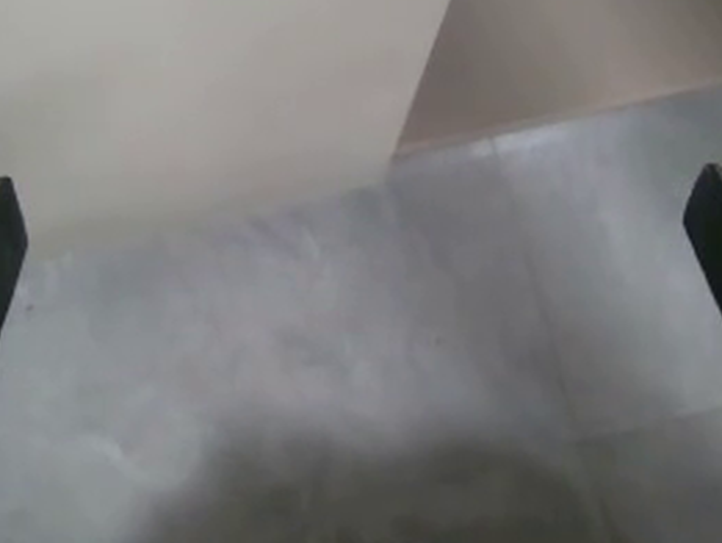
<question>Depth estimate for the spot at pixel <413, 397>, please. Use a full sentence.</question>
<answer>The spot at pixel <413, 397> appears at a camera distance of 76.1 centimetres.</answer>
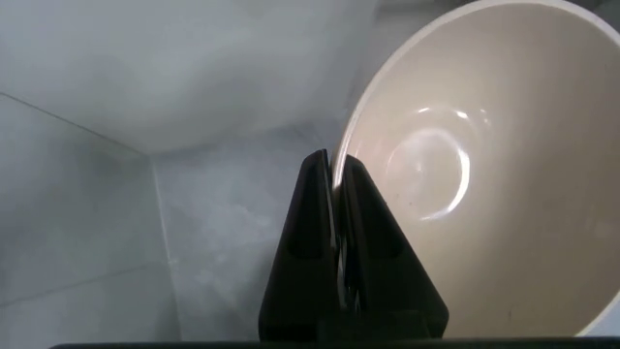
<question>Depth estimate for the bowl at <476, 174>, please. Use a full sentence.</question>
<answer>The bowl at <476, 174> appears at a camera distance of 18.4 centimetres.</answer>
